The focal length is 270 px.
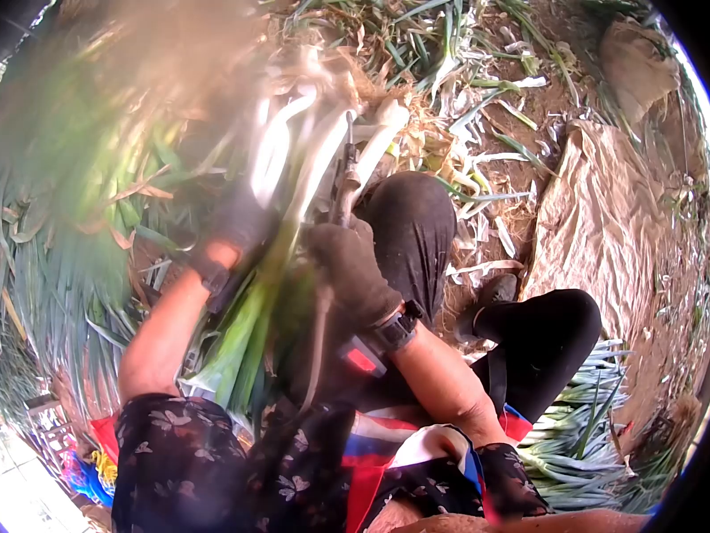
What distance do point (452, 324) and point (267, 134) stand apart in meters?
0.68

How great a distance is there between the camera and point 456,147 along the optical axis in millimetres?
739

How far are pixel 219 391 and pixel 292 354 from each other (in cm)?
12.7

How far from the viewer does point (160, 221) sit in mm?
435

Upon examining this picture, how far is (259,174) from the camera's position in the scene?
0.38 metres

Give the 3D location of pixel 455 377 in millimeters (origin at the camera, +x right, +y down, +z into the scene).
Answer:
(122, 130, 290)

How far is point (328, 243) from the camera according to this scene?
0.27 metres

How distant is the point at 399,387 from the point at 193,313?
0.27m

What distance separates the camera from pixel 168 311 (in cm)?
25.2

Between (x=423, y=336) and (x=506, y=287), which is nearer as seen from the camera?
(x=423, y=336)

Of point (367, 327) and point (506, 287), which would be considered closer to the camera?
point (367, 327)

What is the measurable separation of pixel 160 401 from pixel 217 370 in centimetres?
11.3

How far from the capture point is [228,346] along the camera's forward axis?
0.30 metres

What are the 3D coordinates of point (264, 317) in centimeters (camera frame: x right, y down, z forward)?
(-12.5, 7.2, 36.0)

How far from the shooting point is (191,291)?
0.27 meters

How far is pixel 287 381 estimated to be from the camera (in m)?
0.38

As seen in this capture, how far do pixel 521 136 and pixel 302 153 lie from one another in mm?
792

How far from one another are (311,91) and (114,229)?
16.42 inches

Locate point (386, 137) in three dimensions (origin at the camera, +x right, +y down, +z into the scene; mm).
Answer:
(55, -205, 402)

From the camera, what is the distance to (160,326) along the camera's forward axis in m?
0.24
